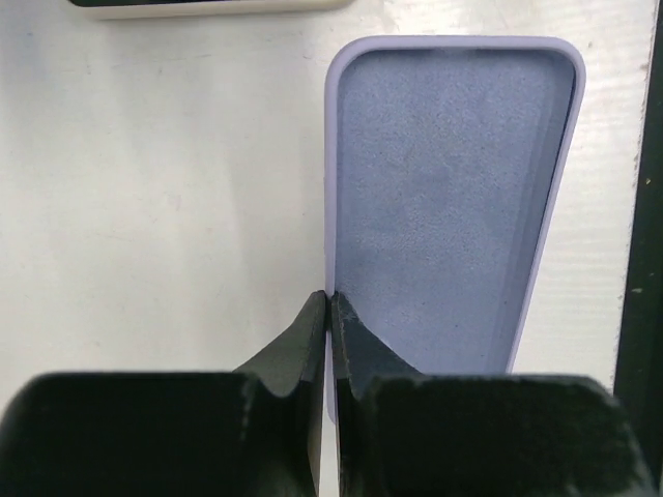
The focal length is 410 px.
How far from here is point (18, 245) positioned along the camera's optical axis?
25.6 centimetres

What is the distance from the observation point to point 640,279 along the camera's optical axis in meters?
0.190

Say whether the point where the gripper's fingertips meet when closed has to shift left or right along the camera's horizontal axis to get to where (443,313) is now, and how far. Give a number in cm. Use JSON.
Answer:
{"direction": "right", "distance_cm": 4.4}

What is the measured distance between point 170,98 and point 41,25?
8.1cm

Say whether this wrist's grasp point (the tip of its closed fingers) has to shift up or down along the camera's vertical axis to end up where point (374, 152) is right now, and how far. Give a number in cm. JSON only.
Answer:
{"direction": "up", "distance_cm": 4.9}

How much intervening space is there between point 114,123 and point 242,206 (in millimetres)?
85

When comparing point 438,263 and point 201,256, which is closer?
point 438,263

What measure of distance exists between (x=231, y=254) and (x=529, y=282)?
15.1 centimetres

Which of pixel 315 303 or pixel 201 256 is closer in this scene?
pixel 315 303

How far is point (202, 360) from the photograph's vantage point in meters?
0.250

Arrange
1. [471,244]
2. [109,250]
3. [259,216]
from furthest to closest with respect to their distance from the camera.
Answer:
[109,250], [259,216], [471,244]

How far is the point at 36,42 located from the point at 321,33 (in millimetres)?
158

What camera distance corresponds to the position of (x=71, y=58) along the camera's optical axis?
216 mm

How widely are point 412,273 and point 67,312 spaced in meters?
0.233

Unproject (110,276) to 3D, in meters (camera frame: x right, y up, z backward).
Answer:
(-0.137, -0.013, -0.248)

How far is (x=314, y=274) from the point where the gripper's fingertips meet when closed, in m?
0.071

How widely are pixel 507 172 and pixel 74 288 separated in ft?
0.846

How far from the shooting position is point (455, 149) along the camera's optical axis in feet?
0.425

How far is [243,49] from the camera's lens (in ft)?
0.648

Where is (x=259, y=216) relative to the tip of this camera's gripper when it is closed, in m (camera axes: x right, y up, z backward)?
(-0.038, 0.038, -0.069)

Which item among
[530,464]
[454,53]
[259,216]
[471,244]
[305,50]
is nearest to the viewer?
[530,464]

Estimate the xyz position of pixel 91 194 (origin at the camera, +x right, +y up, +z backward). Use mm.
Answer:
(-141, 36, -235)

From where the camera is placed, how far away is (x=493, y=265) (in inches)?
5.80

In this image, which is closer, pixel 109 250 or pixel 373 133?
pixel 373 133

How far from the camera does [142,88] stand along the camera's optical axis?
21.3 centimetres

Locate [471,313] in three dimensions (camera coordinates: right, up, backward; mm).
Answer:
(53, -22, -156)

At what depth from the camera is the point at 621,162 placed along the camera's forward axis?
178 millimetres
